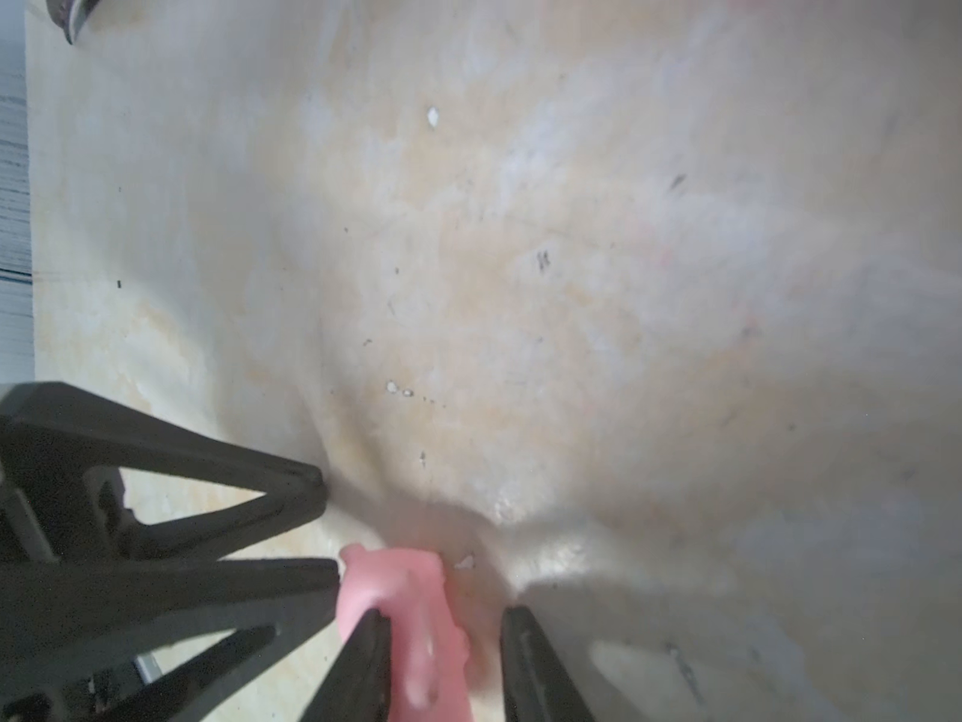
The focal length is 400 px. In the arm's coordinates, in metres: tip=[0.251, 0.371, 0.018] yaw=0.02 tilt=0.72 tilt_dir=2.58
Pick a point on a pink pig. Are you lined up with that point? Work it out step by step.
Pink pig: at (395, 580)
Spot straight below the gripper: (471, 612)
Gap right in the picture ≈ -0.011 m
Gap up in the picture ≈ 0.010 m
Picture right, in the arm's axes = (cos(yaw), sin(yaw)) = (cos(0.02), sin(0.02)) = (1.000, 0.020)
Picture up, in the arm's axes = (-sin(yaw), cos(yaw)) = (-0.020, 1.000)
Move = gap right × picture right + gap up × picture up = -0.011 × (1.000, 0.020) + 0.010 × (-0.020, 1.000) = (-0.011, 0.010) m
Target = tip + move = (0.251, 0.371) + (-0.011, 0.010) = (0.240, 0.381) m
Length of the move = √((-0.011)² + 0.010²) = 0.015 m
Lined up (within 0.02 m)? 0.015 < 0.02, so yes
